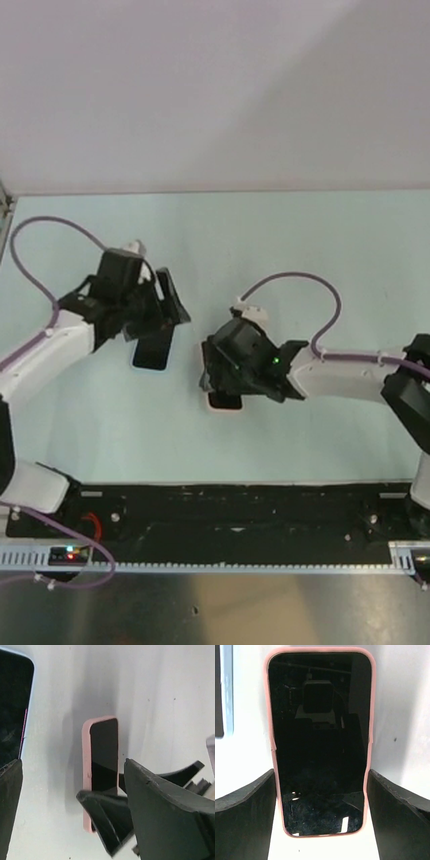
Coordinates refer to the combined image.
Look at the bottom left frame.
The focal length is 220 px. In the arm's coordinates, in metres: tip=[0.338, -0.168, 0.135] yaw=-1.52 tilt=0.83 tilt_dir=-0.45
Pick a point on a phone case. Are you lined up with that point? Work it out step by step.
Phone case: at (87, 770)
Spot straight below the gripper: (26, 737)
Gap right in the image ≈ 0.067 m
Gap up in the image ≈ -0.043 m
Image right, in the arm's axes = (cos(yaw), sin(yaw)) = (cos(-1.52), sin(-1.52)) = (0.051, -0.999)
Image up, in the arm's axes = (-sin(yaw), cos(yaw)) = (0.999, 0.051)
Move = gap right · image right + gap up · image up = 0.067 · (0.051, -0.999) + (-0.043) · (0.999, 0.051) = (-0.040, -0.069) m
Target = tip + move = (0.338, -0.168) + (-0.040, -0.069) = (0.298, -0.237) m
Length of the move = √((-0.040)² + (-0.069)²) = 0.080 m
Lined up (within 0.02 m)? 0.080 ≥ 0.02, so no
